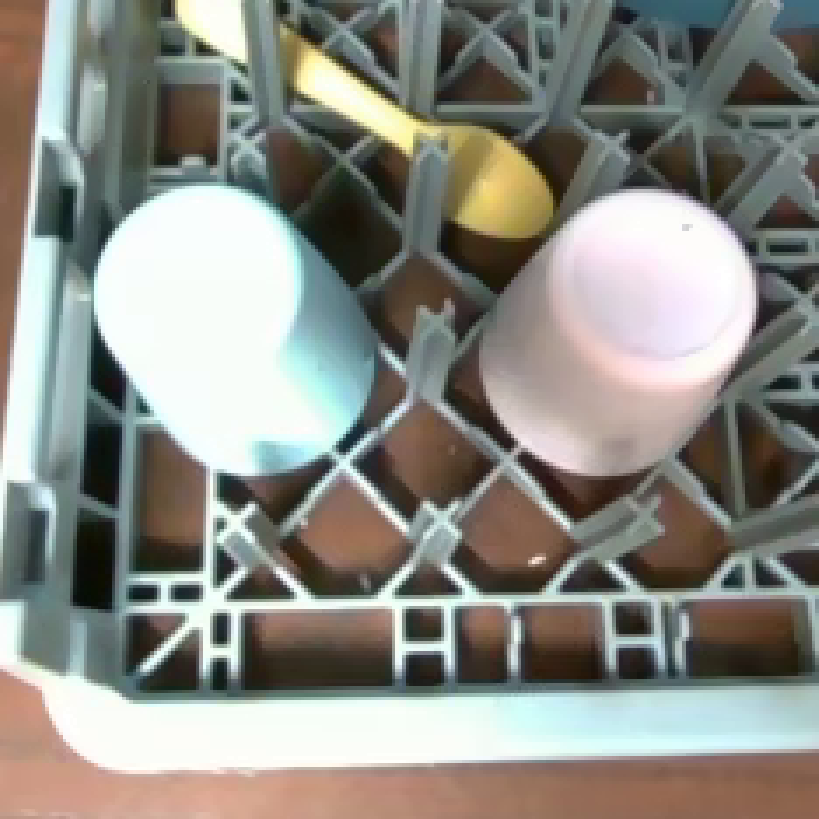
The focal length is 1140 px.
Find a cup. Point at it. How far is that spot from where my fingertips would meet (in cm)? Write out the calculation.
Where the fingertips would meet: at (421, 685), depth ≈ 9.5 cm
Cup: at (236, 327), depth ≈ 29.4 cm
Forward = object depth - fingertip depth = 29.4 - 9.5 = 19.9 cm
Right of the fingertips ≈ -4.8 cm
Down from the fingertips ≈ -1.9 cm
Total distance = sqrt(forward^2 + right^2 + down^2) = sqrt(19.9^2 + (-4.8)^2 + (-1.9)^2) = 20.6 cm
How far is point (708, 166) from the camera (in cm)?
42.2
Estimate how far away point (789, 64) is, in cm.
42.9
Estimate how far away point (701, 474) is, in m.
0.383
